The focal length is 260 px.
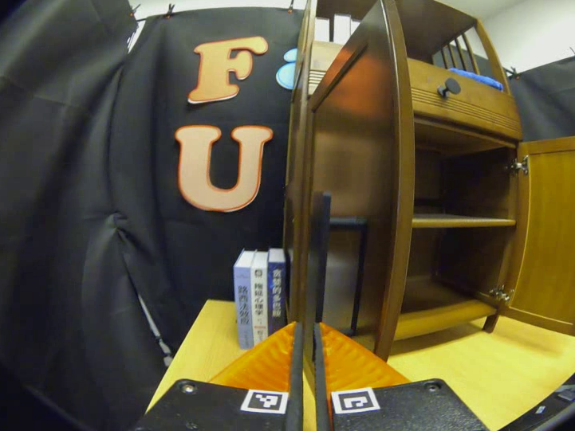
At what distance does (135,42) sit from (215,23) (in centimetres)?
37.8

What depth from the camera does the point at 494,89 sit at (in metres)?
0.395

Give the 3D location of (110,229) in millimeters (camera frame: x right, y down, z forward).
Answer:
(-614, 66, 730)

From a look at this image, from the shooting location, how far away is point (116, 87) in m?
0.702

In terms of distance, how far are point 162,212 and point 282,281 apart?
1.894 ft

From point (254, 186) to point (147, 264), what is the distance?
1.779 ft

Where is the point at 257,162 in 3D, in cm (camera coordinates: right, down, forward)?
(-10.0, -19.5, 80.8)

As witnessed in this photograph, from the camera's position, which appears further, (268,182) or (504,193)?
(268,182)

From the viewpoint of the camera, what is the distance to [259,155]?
80.5 centimetres

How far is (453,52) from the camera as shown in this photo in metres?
0.614

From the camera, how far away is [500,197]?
511 mm

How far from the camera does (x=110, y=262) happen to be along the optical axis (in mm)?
711

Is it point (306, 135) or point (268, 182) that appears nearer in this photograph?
point (306, 135)

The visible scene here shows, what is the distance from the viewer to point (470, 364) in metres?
0.372

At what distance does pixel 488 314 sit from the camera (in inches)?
18.73

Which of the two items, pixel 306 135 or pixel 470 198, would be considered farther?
pixel 470 198

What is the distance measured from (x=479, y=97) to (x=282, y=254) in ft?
2.116

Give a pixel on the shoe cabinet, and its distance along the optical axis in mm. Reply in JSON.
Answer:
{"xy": [465, 108], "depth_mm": 398}
